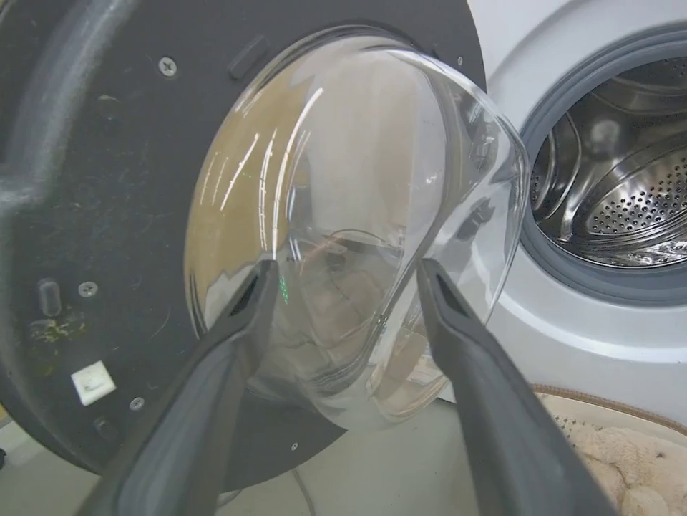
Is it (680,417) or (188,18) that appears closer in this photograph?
(188,18)

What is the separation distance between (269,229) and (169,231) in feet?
0.168

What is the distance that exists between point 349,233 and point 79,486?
28.58 inches

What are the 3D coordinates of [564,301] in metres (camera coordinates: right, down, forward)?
(0.330, 0.065, 0.508)

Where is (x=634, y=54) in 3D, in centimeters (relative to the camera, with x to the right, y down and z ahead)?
(31.9, -22.3, 35.3)

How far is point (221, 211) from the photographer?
0.632 ft

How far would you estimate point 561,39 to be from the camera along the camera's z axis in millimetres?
378

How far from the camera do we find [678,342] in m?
0.456

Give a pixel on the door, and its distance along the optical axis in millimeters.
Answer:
(79, 178), 152 millimeters

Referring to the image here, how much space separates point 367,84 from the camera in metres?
0.202

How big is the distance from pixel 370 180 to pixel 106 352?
0.171 m

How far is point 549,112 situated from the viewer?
413 mm

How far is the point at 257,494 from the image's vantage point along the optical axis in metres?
0.585

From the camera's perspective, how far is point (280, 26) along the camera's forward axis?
19.1cm

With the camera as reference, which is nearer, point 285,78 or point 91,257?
point 91,257

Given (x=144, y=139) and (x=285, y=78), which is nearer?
(x=144, y=139)

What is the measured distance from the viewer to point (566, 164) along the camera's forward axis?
748 millimetres

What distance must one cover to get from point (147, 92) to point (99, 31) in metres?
0.029
